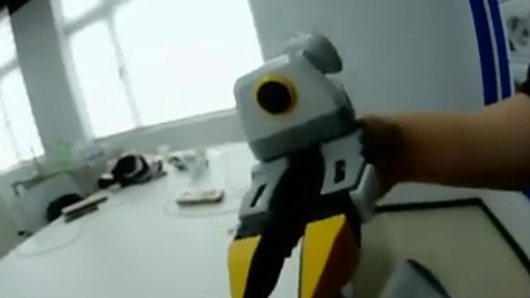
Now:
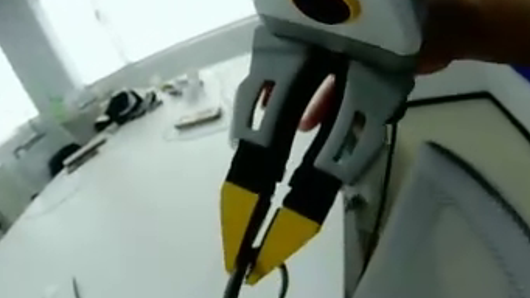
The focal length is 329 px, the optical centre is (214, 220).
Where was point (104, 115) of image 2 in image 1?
[110, 174]
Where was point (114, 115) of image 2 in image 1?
[118, 176]
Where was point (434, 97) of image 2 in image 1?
[423, 202]
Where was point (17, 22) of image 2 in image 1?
[44, 57]
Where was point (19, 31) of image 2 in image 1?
[43, 67]
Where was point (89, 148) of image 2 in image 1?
[89, 202]
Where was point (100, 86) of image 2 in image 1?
[109, 142]
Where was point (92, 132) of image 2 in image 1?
[95, 187]
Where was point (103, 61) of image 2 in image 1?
[116, 119]
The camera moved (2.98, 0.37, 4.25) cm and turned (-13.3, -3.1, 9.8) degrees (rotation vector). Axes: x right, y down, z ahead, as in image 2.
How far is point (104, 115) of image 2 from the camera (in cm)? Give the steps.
Same point in image 1: (110, 174)
Lens distortion: too large to triangulate
Depth: about 150.6 cm
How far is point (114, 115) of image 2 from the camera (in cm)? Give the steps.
Same point in image 1: (118, 176)
Lens distortion: too large to triangulate
Depth: about 148.2 cm
